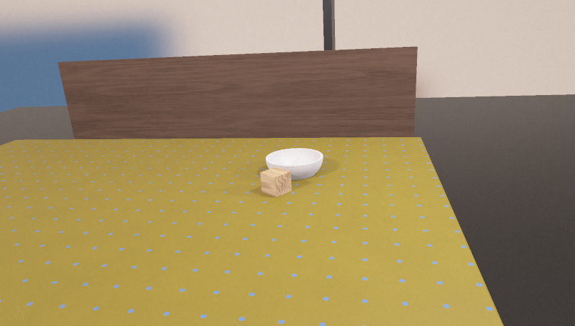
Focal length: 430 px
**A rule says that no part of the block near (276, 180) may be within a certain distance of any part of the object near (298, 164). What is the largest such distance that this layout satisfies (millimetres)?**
16 mm

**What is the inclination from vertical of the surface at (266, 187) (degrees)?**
0 deg

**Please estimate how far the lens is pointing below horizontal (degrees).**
19 deg

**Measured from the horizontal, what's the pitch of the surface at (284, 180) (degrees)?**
90 deg

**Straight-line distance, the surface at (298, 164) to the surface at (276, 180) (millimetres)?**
135 mm

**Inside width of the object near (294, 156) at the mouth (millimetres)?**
85 mm

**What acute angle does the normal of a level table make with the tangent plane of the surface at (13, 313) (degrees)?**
90 deg

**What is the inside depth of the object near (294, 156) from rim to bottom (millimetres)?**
25 mm

